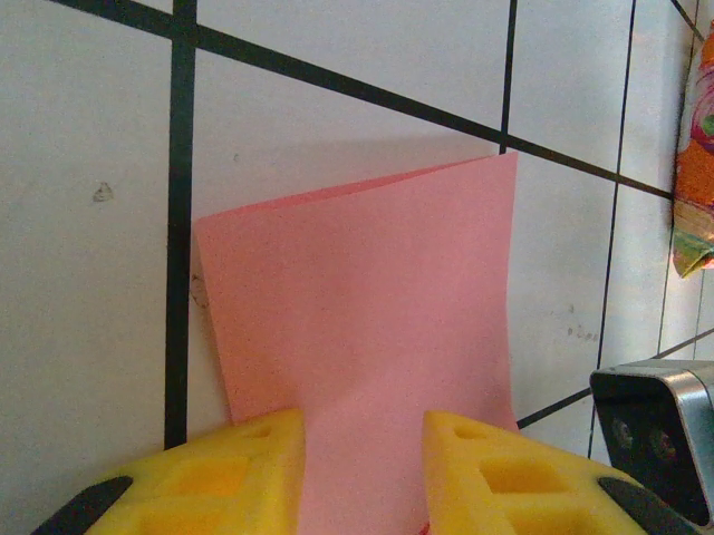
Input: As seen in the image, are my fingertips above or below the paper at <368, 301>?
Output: below
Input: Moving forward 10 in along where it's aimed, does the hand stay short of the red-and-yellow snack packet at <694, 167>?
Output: nope
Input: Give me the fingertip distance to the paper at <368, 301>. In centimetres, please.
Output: 2.9 cm
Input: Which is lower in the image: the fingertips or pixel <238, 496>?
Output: pixel <238, 496>
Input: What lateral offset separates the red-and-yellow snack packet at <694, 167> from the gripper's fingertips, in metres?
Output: right by 0.192 m
